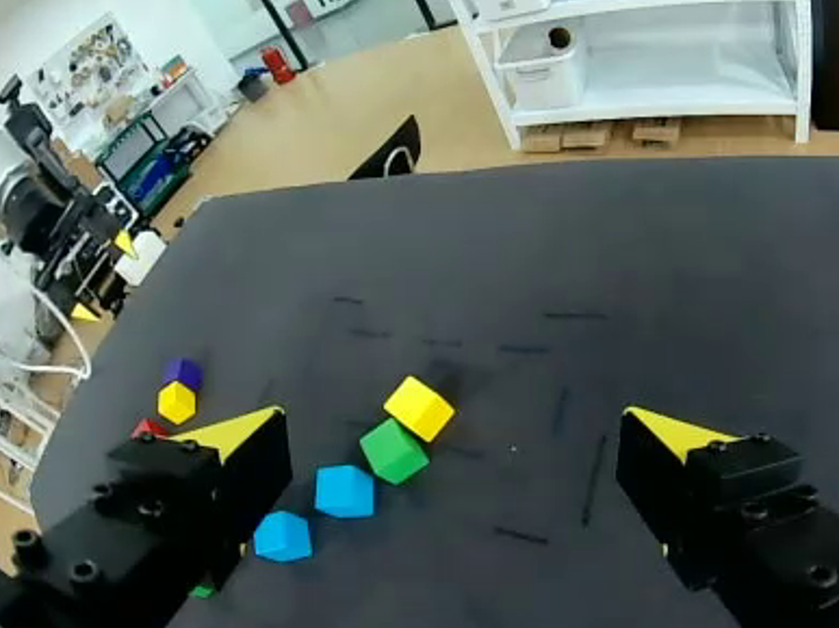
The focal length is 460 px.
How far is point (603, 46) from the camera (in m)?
1.819
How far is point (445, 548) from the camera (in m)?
0.242
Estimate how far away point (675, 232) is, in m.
0.340
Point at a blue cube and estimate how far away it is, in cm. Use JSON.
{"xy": [341, 486], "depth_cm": 26.6}
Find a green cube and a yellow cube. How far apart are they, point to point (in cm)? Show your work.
Green cube: at (395, 453), depth ≈ 27.0 cm
Yellow cube: at (415, 401), depth ≈ 29.3 cm
Gap across the image ≈ 3.1 cm
Depth gap = 29.3 - 27.0 = 2.3 cm
Straight-line distance = √(gap across the image² + depth gap²) = √(3.1² + 2.3²) = 3.9 cm
